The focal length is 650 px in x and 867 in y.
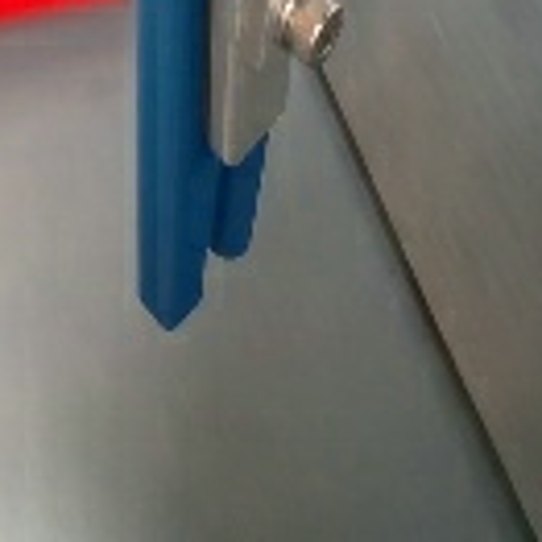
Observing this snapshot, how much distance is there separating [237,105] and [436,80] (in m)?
0.17

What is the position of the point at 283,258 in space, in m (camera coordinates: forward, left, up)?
(0.278, -0.005, 0.004)

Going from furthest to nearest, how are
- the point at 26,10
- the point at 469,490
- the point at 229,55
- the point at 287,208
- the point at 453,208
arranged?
the point at 26,10, the point at 287,208, the point at 453,208, the point at 469,490, the point at 229,55

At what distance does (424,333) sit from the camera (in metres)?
0.27

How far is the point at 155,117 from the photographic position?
5.38 inches

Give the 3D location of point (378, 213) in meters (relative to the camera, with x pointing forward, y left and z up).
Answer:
(0.296, -0.047, 0.020)

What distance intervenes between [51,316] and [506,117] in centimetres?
18.6

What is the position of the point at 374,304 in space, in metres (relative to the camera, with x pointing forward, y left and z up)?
(0.275, -0.042, -0.010)

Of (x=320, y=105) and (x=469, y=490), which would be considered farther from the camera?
(x=320, y=105)

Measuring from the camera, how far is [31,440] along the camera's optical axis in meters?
0.23

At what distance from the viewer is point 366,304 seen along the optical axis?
274 mm

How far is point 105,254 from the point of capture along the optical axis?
0.27 m

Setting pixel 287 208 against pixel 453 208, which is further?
pixel 287 208

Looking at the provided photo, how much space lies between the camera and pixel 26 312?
0.813 feet

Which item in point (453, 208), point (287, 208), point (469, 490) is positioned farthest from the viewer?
point (287, 208)

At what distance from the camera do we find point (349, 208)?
29.4 cm

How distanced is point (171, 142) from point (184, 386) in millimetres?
122

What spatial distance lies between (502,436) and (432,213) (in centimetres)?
7.0

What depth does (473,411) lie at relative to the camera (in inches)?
10.28

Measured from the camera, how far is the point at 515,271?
25.0 cm

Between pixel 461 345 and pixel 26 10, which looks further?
pixel 26 10

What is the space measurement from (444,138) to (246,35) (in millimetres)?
176

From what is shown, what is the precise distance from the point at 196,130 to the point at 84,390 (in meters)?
0.13
